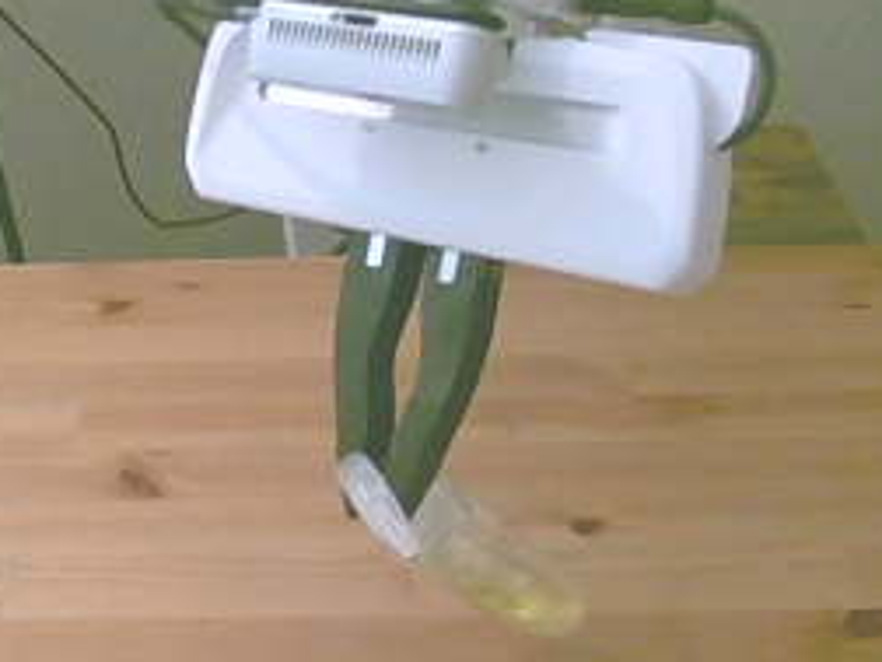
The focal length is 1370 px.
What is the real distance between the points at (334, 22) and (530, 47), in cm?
7.2
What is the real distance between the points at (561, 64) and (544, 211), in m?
0.047
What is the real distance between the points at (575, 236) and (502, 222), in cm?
2.7
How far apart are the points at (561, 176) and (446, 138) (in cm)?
4.5
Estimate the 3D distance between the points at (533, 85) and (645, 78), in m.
0.040
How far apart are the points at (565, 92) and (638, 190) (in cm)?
4.2
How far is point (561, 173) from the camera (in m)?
0.438
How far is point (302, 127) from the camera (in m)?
0.488
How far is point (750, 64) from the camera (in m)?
0.425
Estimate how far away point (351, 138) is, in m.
0.478
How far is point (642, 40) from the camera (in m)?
0.427
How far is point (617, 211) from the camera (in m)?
0.429
